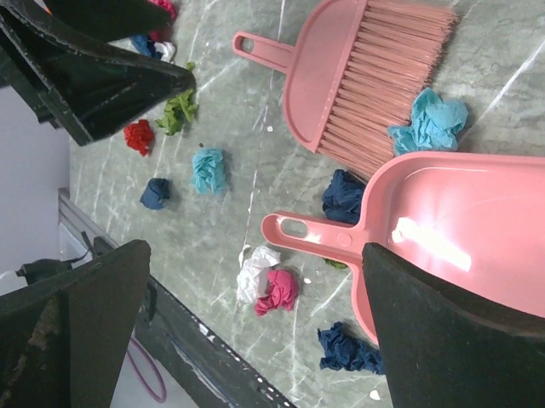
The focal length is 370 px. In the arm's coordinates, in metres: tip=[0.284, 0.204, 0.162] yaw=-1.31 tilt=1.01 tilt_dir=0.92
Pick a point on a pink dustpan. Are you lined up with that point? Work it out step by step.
Pink dustpan: pixel (496, 220)
Spot straight below the gripper: (414, 207)
Gap right in the picture: about 0.051 m
Gap up in the picture: about -0.003 m
Picture right, in the arm's axes = (cos(yaw), sin(yaw)) = (cos(-1.31), sin(-1.31)) = (0.258, -0.966)
Picture up, in the arm's axes = (-sin(yaw), cos(yaw)) = (0.966, 0.258)
Move = gap right * picture right + gap up * picture up = 0.051 * (0.258, -0.966) + (-0.003) * (0.966, 0.258) = (0.010, -0.050) m
Goal = tip + move = (0.284, 0.204) + (0.010, -0.050) = (0.294, 0.154) m
Distance to move = sqrt(0.010^2 + (-0.050)^2) = 0.051 m
Lined up (within 0.02 m)? 0.051 >= 0.02, so no
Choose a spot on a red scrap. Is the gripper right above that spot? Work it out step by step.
Red scrap: pixel (140, 131)
Spot straight below the gripper: (414, 207)
Gap right in the picture: about -0.349 m
Gap up in the picture: about 0.064 m
Picture right, in the arm's axes = (cos(yaw), sin(yaw)) = (cos(-1.31), sin(-1.31)) = (0.258, -0.966)
Picture up, in the arm's axes = (-sin(yaw), cos(yaw)) = (0.966, 0.258)
Move = gap right * picture right + gap up * picture up = -0.349 * (0.258, -0.966) + 0.064 * (0.966, 0.258) = (-0.028, 0.354) m
Goal = tip + move = (0.284, 0.204) + (-0.028, 0.354) = (0.256, 0.558) m
Distance to move = sqrt((-0.028)^2 + 0.354^2) = 0.355 m
Lined up (within 0.02 m)? 0.355 >= 0.02, so no
